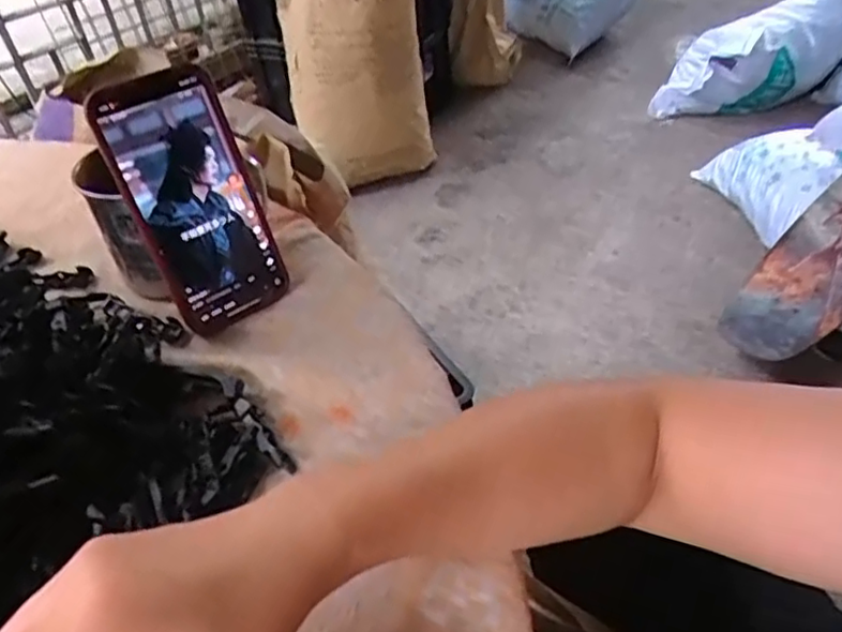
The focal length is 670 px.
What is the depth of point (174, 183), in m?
0.416
